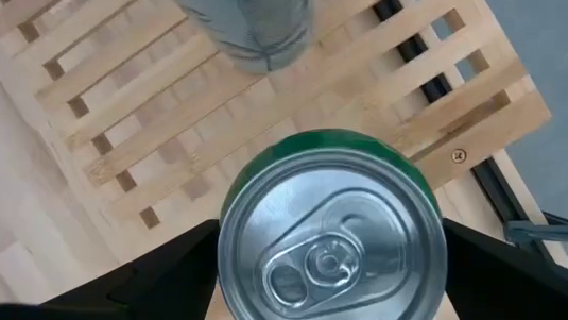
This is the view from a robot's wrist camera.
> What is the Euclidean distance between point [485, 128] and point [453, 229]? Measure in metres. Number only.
0.125
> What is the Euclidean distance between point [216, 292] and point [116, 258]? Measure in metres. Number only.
0.241
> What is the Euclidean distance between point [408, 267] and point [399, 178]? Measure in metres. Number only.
0.022
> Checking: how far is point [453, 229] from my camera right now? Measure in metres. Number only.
0.093
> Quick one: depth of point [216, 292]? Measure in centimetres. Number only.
21.3
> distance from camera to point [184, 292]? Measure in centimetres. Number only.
8.0
